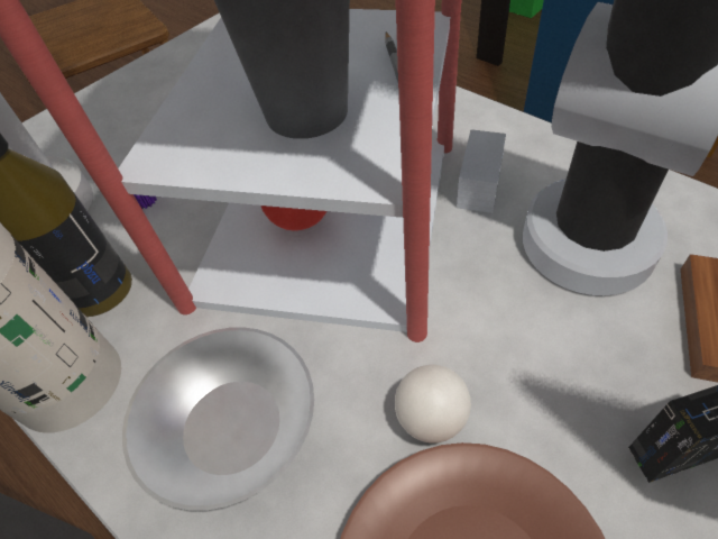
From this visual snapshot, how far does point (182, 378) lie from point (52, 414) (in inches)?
3.79

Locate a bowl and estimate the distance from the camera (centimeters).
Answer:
(218, 419), 43.3 centimeters

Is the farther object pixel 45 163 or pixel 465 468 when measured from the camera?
pixel 45 163

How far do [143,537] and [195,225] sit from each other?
0.300 meters

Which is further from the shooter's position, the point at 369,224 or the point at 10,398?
the point at 369,224

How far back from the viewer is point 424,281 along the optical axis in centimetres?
39.5

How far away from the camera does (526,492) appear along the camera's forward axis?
1.208 feet

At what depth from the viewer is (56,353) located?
0.393m

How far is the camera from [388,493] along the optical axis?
374 millimetres

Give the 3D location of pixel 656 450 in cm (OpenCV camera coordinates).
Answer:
(20.2, 12.3, 35.3)

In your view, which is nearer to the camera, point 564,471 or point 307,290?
point 564,471

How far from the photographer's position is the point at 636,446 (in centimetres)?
37.8

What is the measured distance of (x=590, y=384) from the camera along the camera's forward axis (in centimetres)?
42.4

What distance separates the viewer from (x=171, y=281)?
1.523 ft

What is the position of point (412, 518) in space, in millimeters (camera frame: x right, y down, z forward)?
(37, 173, 371)

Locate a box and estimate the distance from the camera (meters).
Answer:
(708,425), 0.312 meters

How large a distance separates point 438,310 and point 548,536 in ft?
0.650

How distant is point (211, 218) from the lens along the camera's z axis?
0.577 meters

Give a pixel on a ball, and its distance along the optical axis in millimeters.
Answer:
(432, 403), 371 millimeters

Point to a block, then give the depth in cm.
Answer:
(717, 320), 42.4 cm

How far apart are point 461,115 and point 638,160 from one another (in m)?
0.300
